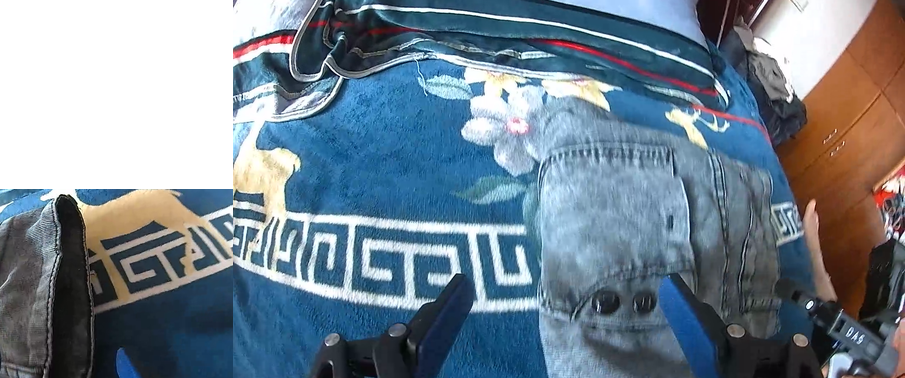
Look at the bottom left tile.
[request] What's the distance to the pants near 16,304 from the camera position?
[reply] roughly 5.2 inches
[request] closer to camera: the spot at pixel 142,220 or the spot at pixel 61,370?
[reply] the spot at pixel 61,370
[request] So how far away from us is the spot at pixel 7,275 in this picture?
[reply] roughly 5.6 inches
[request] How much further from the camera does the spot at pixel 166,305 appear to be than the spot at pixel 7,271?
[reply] roughly 0.9 inches
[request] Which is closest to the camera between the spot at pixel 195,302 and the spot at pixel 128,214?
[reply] the spot at pixel 195,302
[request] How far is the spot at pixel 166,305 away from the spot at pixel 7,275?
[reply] roughly 4.9 inches
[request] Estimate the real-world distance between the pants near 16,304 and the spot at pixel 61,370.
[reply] roughly 2.1 inches
